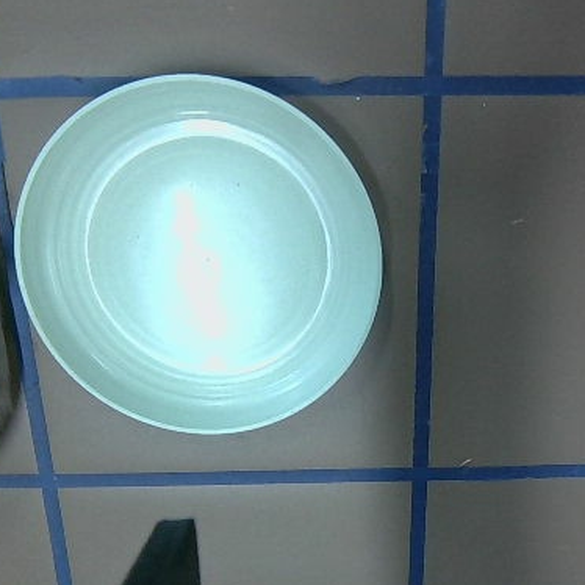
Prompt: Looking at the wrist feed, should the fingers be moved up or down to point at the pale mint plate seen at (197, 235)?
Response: up

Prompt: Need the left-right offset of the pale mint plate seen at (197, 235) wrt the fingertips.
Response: left 11.1 centimeters

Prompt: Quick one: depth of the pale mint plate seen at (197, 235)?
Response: 41.0 centimeters

